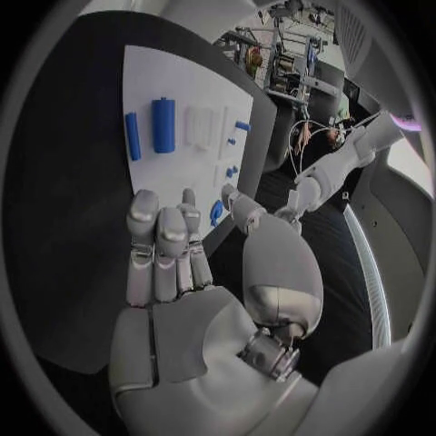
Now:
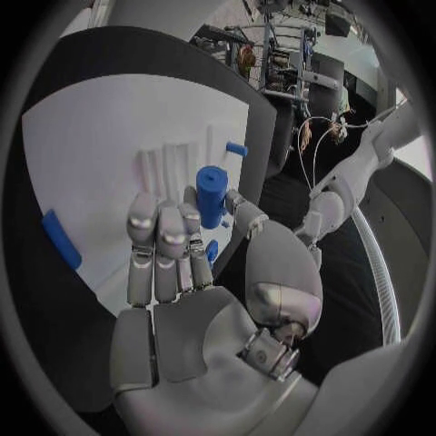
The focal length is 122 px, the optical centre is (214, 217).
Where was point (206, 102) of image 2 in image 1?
[226, 90]
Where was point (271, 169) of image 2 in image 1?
[269, 164]
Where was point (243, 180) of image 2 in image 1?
[245, 159]
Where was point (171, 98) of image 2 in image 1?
[208, 82]
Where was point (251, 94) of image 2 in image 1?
[255, 90]
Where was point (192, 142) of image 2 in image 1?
[215, 113]
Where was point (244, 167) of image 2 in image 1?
[247, 148]
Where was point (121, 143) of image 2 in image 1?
[180, 98]
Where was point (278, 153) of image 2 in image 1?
[277, 151]
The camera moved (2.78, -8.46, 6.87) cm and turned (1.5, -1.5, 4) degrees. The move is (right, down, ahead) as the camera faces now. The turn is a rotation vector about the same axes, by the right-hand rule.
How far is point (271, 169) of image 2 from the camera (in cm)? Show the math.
Same point in image 1: (269, 164)
Lens distortion: too large to triangulate
Depth: about 125.6 cm
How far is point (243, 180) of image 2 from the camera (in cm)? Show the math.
Same point in image 1: (245, 159)
Lens distortion: too large to triangulate
Depth: about 39.1 cm
